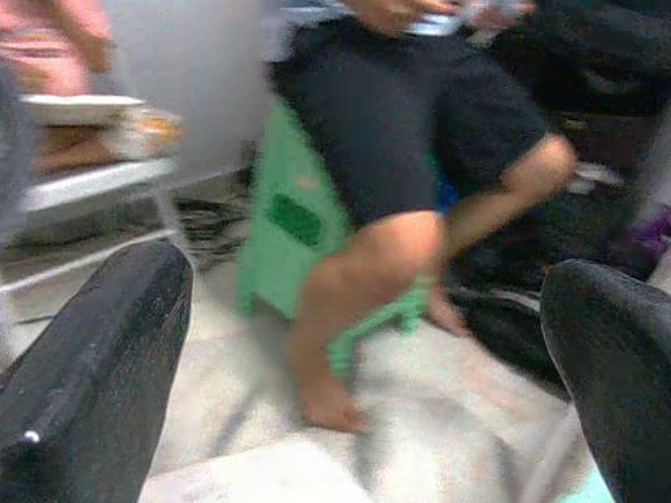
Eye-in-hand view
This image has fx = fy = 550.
The depth at the spot at pixel (403, 254) is 79.5 cm.
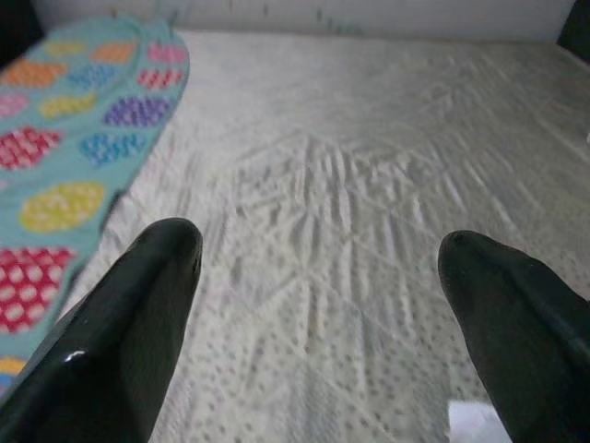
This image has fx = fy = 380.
The depth at the spot at pixel (488, 290) is 7.9 cm.
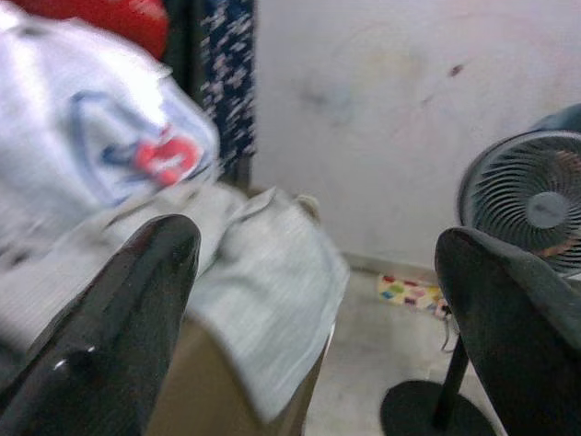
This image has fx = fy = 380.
The depth at the spot at pixel (194, 136) is 40.6 cm.
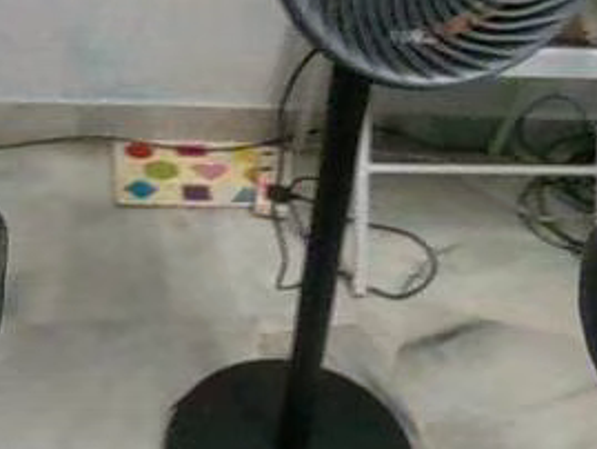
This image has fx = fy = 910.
The depth at the spot at pixel (540, 7) is 65.7 cm.
